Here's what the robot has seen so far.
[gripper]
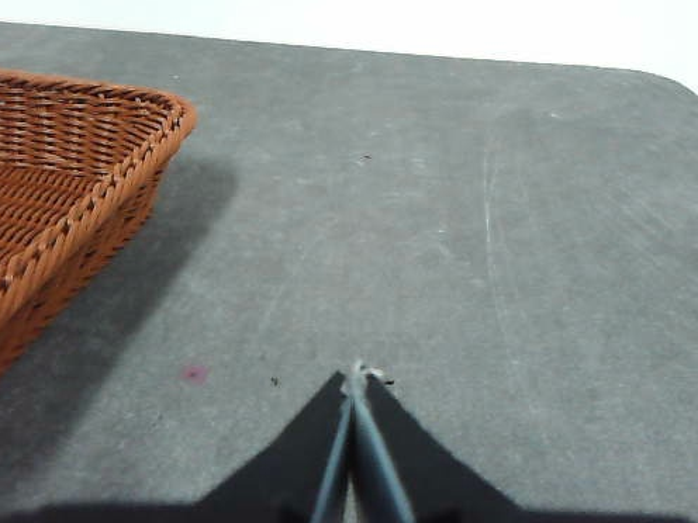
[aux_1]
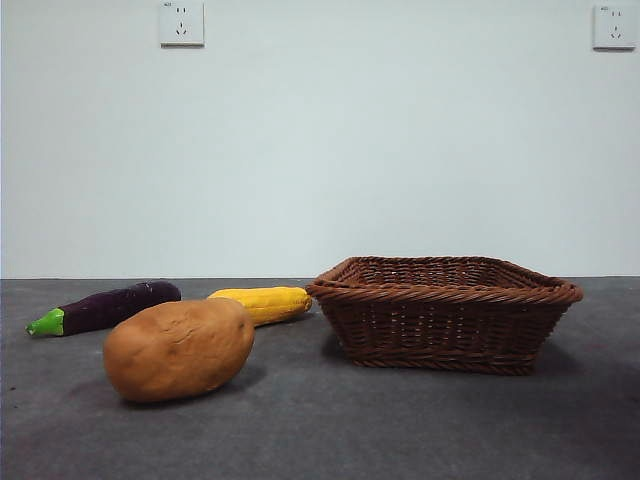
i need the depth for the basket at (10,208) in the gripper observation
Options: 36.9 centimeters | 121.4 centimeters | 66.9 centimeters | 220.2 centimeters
36.9 centimeters
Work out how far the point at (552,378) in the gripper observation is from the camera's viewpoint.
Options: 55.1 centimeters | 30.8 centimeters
30.8 centimeters
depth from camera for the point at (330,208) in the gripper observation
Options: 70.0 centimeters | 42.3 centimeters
42.3 centimeters
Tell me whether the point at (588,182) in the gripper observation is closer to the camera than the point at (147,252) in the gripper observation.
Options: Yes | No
No
